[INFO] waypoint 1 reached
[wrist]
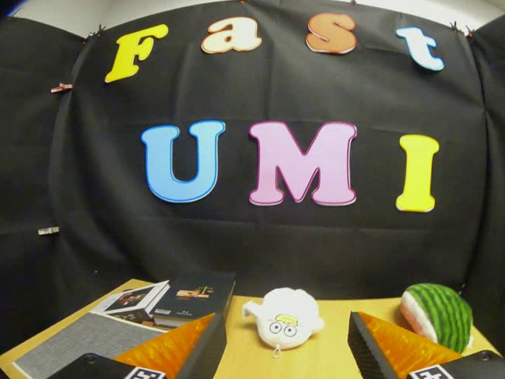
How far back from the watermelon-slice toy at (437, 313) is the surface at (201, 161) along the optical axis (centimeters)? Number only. 52.3
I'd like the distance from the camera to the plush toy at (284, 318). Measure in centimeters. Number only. 48.3
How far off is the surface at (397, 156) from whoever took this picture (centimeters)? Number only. 78.4
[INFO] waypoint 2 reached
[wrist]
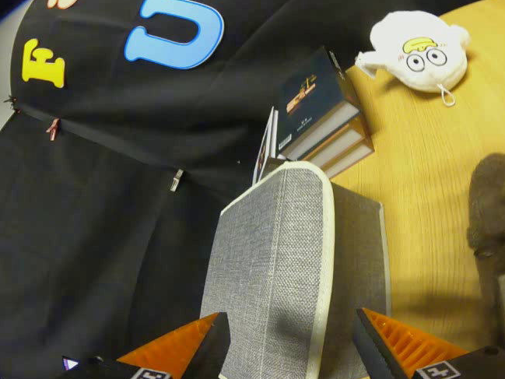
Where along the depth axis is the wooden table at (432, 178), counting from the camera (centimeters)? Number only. 27.7
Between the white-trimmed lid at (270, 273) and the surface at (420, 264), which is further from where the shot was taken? surface at (420, 264)
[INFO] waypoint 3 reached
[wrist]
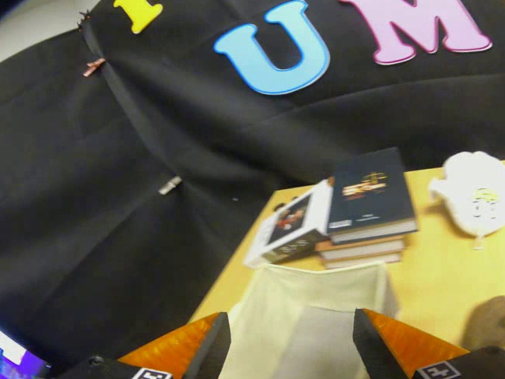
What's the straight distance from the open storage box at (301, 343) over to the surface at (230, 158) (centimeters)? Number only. 79.7
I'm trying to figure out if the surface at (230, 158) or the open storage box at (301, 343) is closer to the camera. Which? open storage box at (301, 343)
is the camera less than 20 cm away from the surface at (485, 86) No.
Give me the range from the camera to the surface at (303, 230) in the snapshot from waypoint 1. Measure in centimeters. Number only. 84.0
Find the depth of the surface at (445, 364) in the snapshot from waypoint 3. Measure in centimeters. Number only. 4.8
